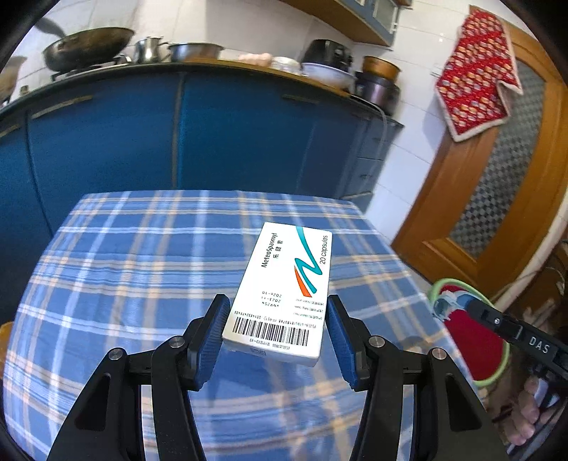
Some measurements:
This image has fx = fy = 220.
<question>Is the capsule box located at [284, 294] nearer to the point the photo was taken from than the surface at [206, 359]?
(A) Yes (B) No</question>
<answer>B</answer>
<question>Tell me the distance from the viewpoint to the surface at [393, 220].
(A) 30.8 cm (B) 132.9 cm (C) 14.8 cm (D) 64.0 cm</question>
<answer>B</answer>
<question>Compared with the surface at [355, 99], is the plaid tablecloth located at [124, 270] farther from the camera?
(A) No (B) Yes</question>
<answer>A</answer>
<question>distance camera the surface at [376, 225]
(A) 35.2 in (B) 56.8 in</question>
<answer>B</answer>
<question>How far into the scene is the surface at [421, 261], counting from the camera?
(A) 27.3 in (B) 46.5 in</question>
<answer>B</answer>
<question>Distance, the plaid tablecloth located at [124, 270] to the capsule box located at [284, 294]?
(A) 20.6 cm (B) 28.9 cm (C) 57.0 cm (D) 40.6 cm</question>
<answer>A</answer>
